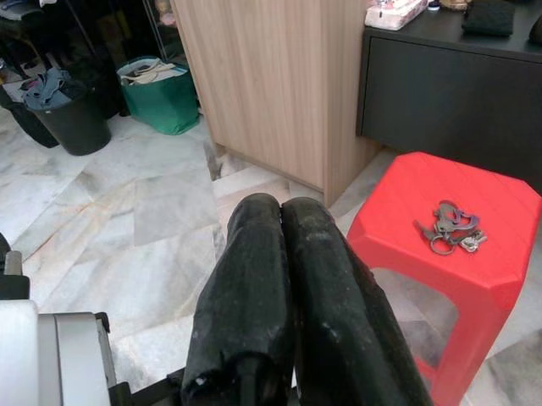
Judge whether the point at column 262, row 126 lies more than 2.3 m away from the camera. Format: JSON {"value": false}
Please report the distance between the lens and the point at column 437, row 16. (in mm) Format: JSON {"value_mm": 921}
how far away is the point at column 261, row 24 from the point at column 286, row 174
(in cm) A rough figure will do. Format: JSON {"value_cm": 53}
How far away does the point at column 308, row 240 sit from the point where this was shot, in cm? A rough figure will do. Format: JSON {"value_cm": 7}
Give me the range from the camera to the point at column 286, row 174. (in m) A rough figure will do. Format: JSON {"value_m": 1.28}
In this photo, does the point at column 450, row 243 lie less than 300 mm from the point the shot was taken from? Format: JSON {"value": false}
